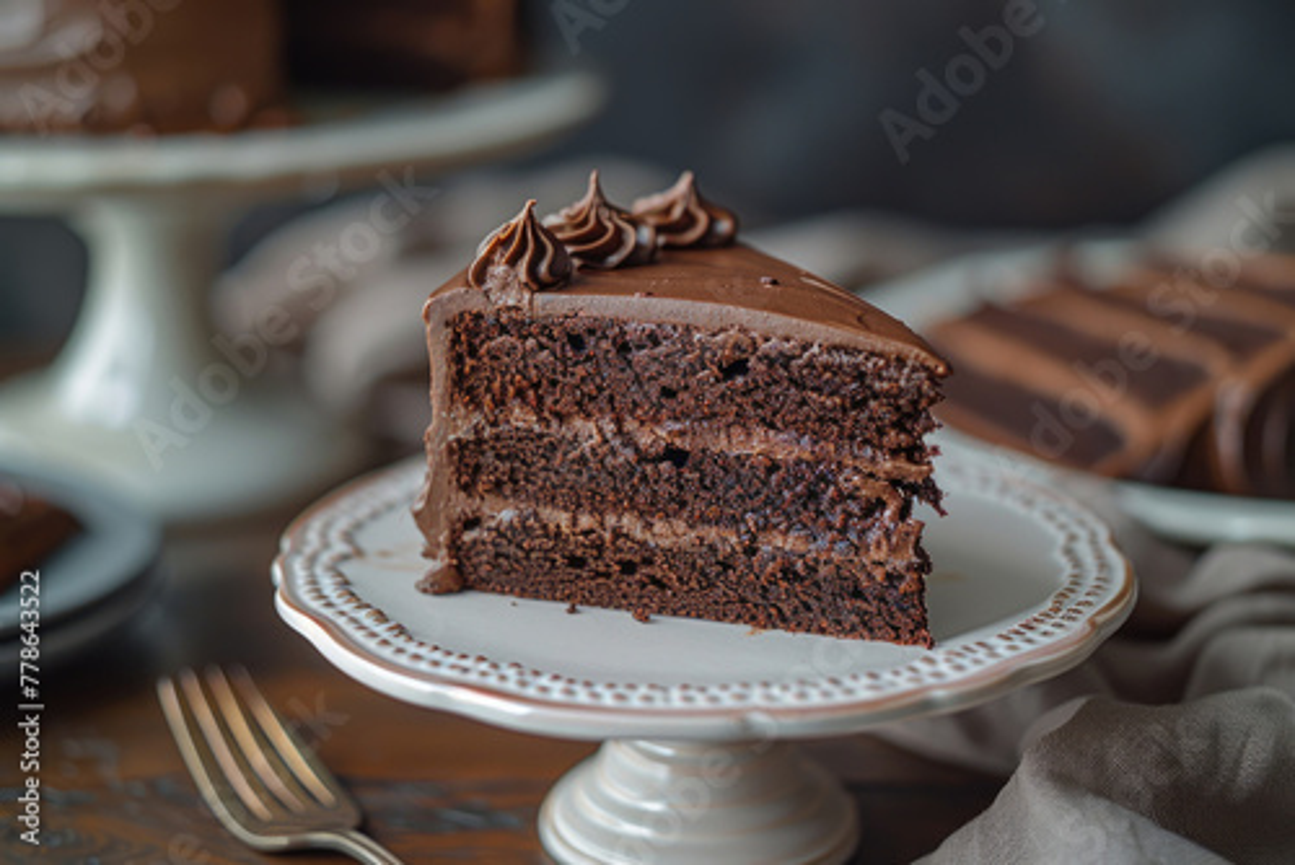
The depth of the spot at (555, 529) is 500 millimeters.
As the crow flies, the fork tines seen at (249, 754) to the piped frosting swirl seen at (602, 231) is 129 millimeters.
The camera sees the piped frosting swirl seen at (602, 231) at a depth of 497 millimeters.
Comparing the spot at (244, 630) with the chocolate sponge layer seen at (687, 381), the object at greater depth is the spot at (244, 630).
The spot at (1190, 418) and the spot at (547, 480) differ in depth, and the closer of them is the spot at (547, 480).
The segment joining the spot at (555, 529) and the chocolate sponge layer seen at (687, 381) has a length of 42 millimeters.
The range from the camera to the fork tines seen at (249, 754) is 511 millimeters.
